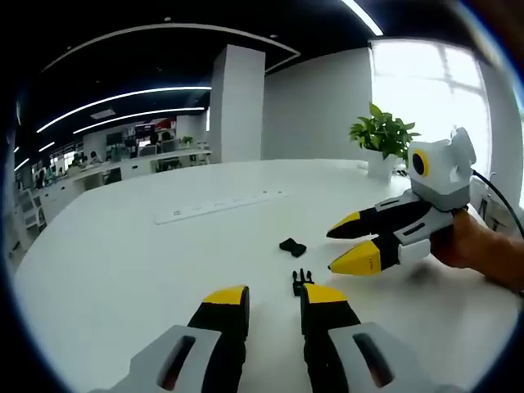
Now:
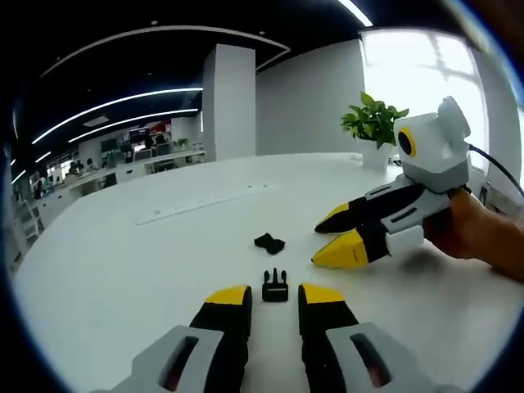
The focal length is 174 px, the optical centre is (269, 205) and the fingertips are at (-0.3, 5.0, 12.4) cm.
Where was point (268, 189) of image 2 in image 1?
[282, 195]
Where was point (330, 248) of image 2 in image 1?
[348, 257]
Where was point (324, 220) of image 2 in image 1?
[335, 227]
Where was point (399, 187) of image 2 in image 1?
[407, 201]
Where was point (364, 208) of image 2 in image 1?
[375, 219]
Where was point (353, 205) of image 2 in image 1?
[363, 214]
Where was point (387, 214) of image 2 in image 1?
[399, 226]
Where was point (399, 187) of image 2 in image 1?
[407, 202]
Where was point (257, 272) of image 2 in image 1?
[285, 272]
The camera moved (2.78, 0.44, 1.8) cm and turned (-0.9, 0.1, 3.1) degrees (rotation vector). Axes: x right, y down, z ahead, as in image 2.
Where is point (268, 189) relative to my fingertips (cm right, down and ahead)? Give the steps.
Match in image 1: (282, 195)
Lens distortion: small
With the camera's turn undone = (282, 195) rotated by (0.9, -0.1, -3.1) degrees = (281, 192)
Shift in x = 281 - 268 = 13 px
Pixels from centre = 281 - 269 = 12 px
Depth = (focal length * move right - pixels from centre * move ahead) / shift = (174 * 2.78 - 12 * 1.8) / 13 = (483.72 - 21.6) / 13 = 462.12 / 13 = 35.5 cm
Right of the camera = (x - centre x) * depth / focal length = (268 - 269) * 35.5 / 174 = -0.2 cm
Down from the camera = (y - centre y) * depth / focal length = (189 - 205) * 35.5 / 174 = -3.3 cm
From the fingertips = (right, down, depth) - fingertips = (-0.2, -3.3, 35.5) - (-0.3, 5.0, 12.4) = (0.1, -8.3, 23.1) cm
Would the fingertips close on that exact spot? no
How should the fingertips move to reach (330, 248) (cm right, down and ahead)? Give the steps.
Match in image 1: (348, 257)
Lens distortion: too large to triangulate
Estimated depth ~ 13.1 cm
Right of the camera ~ 4.9 cm
Down from the camera ~ 3.5 cm
From the fingertips = (right, down, depth) - fingertips = (4.9, 3.5, 13.1) - (-0.3, 5.0, 12.4) = (5.2, -1.5, 0.7) cm
Would the fingertips close on that exact spot? no
